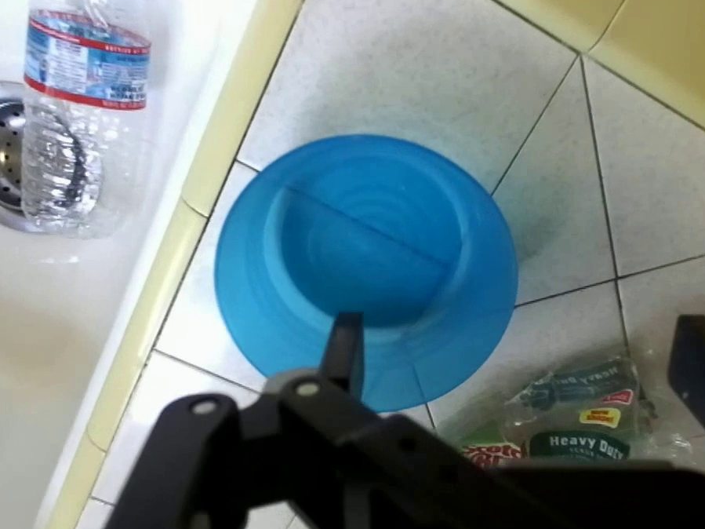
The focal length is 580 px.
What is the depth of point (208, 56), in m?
0.384
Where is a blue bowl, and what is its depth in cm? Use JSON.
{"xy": [365, 231], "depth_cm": 26.2}
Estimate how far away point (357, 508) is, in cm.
9.8
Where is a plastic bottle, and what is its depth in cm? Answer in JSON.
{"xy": [89, 41], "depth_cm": 33.8}
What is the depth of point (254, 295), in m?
0.247
